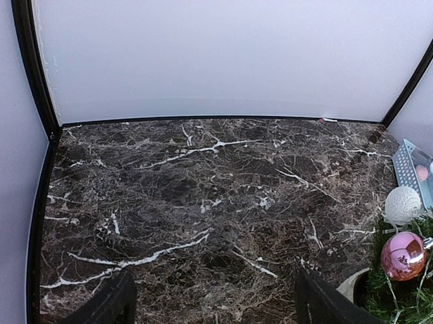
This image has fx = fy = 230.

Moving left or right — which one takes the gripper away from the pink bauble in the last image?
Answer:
left
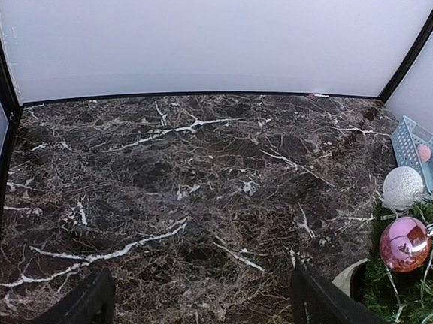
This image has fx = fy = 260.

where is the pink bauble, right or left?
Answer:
right
